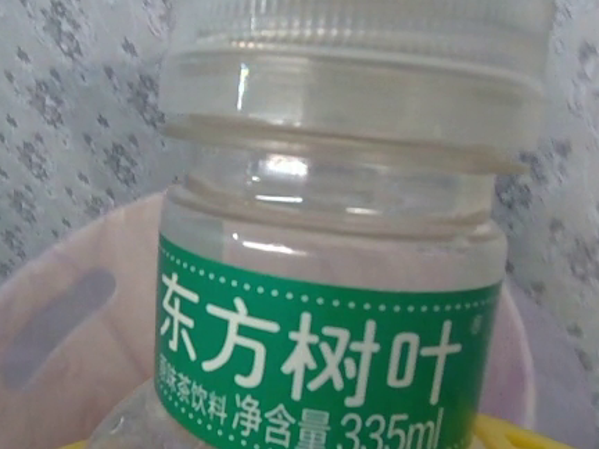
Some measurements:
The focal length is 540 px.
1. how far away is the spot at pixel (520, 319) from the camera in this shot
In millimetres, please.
210 mm
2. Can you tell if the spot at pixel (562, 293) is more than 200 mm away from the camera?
yep
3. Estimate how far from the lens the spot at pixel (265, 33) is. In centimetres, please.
6.8 cm
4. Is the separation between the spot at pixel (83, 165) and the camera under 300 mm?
nope
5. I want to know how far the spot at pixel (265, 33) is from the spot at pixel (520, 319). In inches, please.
7.0 in
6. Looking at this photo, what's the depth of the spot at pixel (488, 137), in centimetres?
7.3 cm
